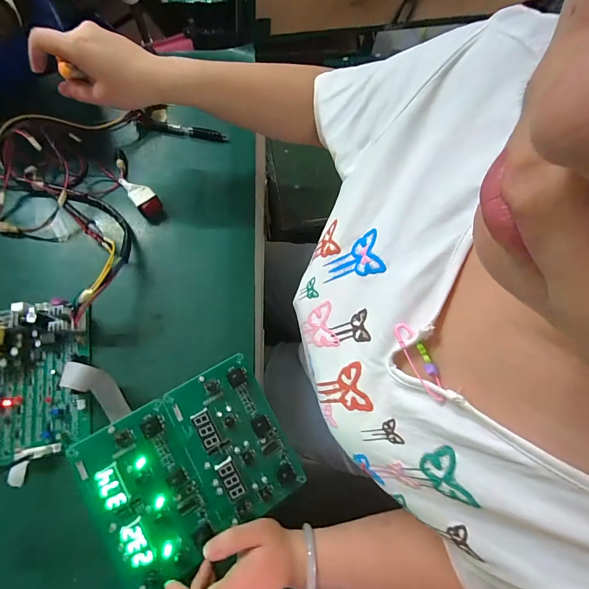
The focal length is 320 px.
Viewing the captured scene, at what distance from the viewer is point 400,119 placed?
0.844 feet

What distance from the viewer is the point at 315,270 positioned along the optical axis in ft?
1.07

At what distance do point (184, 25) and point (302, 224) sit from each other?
3.091ft

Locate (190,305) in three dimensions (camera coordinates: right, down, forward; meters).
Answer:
(-0.141, 0.013, 0.424)

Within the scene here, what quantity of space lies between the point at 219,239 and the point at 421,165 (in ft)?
0.96

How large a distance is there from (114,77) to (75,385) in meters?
0.32

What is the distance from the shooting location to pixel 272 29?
77.4 cm

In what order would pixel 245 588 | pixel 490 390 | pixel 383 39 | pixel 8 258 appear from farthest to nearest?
pixel 383 39
pixel 8 258
pixel 245 588
pixel 490 390

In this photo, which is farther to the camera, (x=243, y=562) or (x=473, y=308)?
(x=243, y=562)

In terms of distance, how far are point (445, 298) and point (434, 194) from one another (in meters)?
0.07

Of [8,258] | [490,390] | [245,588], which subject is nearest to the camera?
[490,390]

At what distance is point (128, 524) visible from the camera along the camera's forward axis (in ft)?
1.04

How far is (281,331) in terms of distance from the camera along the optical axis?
2.257 ft

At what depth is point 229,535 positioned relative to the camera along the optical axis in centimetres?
32.2

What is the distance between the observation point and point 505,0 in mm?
823

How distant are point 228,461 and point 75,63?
0.45 m

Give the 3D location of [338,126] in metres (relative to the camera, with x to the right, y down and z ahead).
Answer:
(0.047, -0.182, 0.337)

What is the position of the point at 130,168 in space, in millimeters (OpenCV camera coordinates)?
(-247, -191, 454)

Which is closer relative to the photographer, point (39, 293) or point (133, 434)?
point (133, 434)

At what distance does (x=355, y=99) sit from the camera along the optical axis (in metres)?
0.32

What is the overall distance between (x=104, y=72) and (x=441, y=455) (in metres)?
0.45

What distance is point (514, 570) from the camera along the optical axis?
0.22 meters
